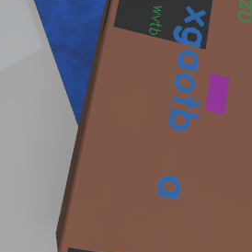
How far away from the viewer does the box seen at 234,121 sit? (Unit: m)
It's 0.165 m away.

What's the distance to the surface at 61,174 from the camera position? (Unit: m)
0.245 m or so.

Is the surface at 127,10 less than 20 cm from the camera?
Yes

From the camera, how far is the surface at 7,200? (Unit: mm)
Approximately 237 mm.

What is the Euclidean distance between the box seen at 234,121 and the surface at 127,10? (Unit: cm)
About 6.5 cm, straight-line.

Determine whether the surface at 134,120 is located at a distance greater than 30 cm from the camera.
No

